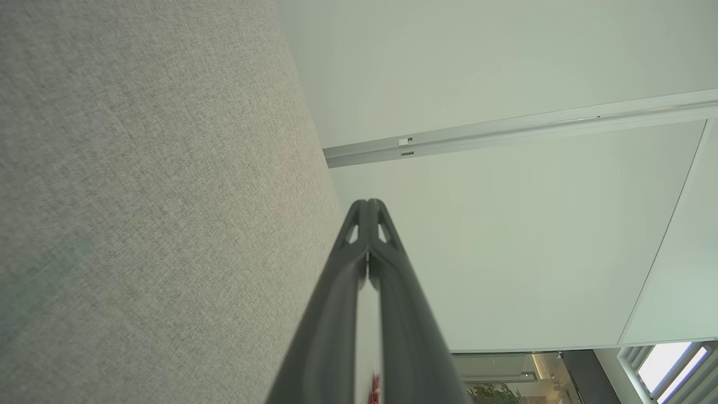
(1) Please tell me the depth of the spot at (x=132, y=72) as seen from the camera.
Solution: Looks like 13.2 cm.
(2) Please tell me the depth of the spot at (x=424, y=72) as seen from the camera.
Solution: Looks like 59.1 cm.
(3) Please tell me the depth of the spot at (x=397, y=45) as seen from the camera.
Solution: Looks like 57.0 cm.
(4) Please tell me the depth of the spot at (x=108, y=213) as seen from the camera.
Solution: Looks like 11.7 cm.
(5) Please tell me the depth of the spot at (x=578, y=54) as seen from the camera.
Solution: Looks like 51.6 cm.
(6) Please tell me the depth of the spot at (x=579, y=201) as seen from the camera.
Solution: Looks like 68.7 cm.
